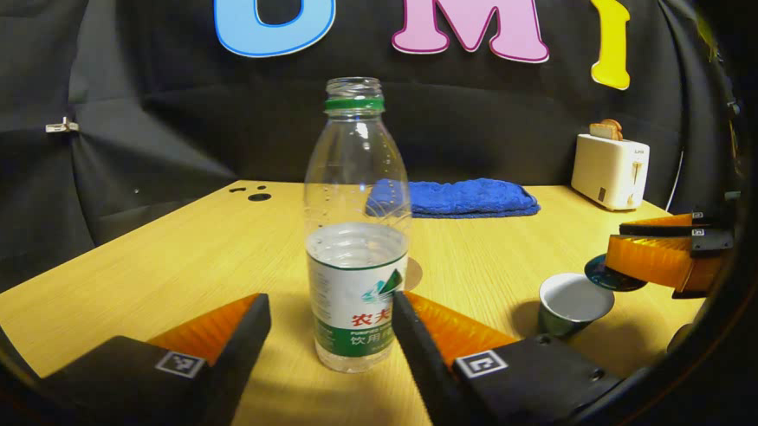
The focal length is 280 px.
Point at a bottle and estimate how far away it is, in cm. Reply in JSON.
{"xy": [356, 182], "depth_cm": 13.4}
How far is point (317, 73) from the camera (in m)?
0.54
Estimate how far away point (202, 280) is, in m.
0.30
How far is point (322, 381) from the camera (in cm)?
16.3
